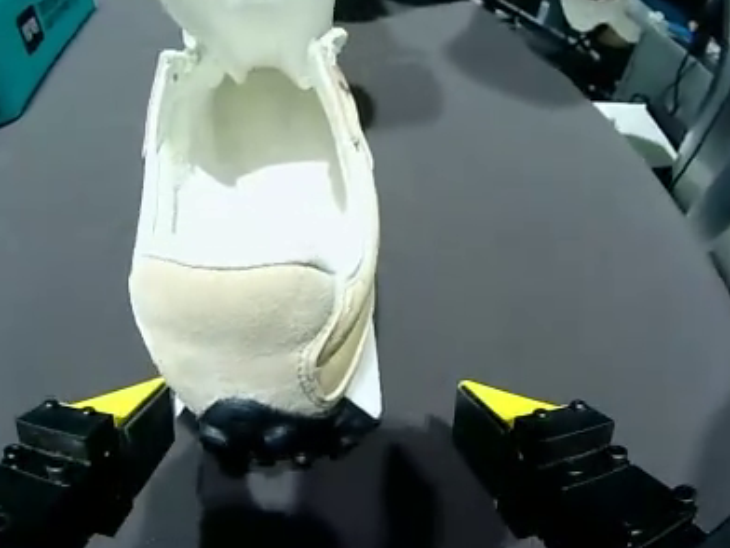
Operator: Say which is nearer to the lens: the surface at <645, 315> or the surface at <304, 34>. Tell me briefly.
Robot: The surface at <304, 34> is closer to the camera.
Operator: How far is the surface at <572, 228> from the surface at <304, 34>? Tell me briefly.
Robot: Just about 8.1 in.
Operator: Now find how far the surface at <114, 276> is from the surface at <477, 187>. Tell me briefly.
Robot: I get 9.4 in.
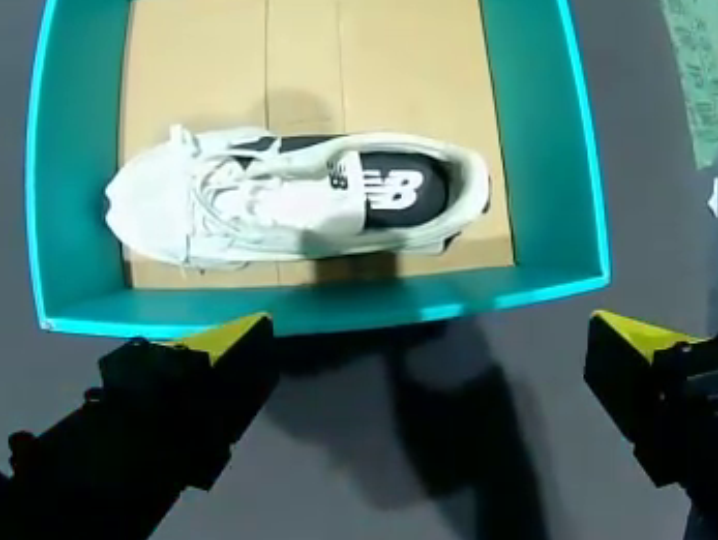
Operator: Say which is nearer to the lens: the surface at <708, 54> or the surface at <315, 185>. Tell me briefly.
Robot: The surface at <315, 185> is closer to the camera.
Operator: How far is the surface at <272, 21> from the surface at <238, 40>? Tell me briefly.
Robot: Just about 1.4 in.
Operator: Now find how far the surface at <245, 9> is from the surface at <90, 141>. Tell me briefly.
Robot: I get 7.2 in.
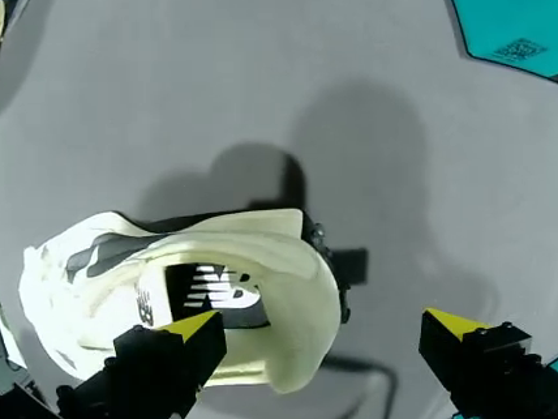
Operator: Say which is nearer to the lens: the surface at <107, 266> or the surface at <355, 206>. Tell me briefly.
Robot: The surface at <107, 266> is closer to the camera.
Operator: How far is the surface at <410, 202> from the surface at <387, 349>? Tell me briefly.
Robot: Just about 5.1 in.
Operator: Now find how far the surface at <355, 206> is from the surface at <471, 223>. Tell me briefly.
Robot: I get 4.2 in.
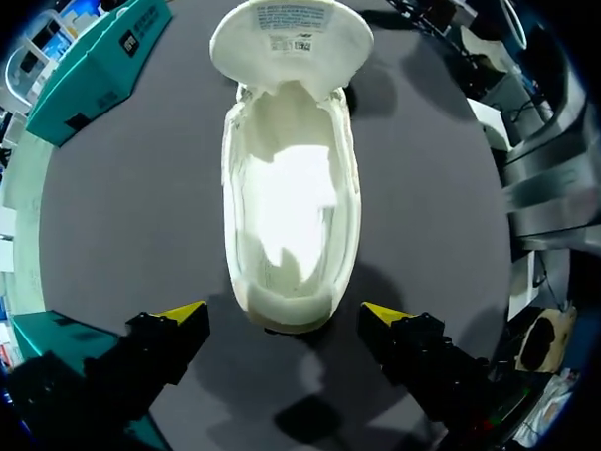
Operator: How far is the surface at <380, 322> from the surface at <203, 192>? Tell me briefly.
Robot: Just about 8.1 in.
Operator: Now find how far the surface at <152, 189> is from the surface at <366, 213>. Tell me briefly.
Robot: I get 9.9 in.
